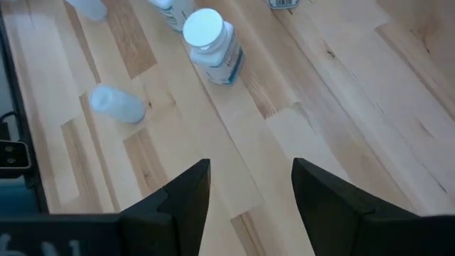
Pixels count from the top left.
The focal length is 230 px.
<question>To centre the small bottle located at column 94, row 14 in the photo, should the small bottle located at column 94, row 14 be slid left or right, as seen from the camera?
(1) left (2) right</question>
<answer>2</answer>
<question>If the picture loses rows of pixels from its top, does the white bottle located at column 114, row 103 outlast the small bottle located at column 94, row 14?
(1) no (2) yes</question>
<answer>2</answer>
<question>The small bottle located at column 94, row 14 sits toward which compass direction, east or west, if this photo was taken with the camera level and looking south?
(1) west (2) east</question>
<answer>2</answer>
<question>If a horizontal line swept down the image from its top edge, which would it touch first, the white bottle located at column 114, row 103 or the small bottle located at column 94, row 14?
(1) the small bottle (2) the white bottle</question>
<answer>1</answer>
